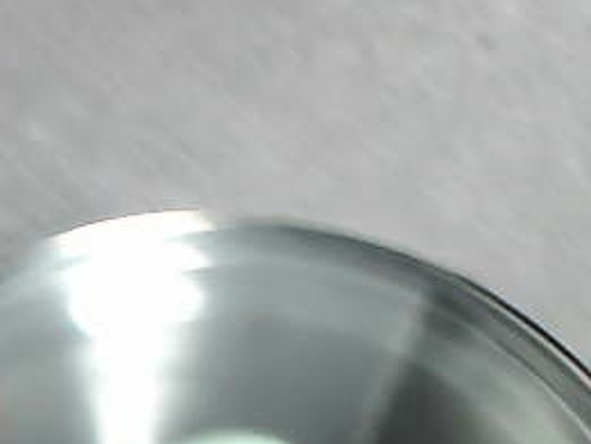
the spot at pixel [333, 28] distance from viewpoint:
44.5 centimeters
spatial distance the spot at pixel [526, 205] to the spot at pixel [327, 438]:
21.7 centimeters
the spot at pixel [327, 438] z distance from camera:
20.1 centimeters
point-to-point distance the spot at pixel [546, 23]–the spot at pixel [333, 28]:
9.3 centimeters
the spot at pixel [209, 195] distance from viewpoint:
38.7 centimeters
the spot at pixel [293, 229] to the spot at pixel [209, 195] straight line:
19.1 centimeters
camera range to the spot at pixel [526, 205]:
39.6 centimeters
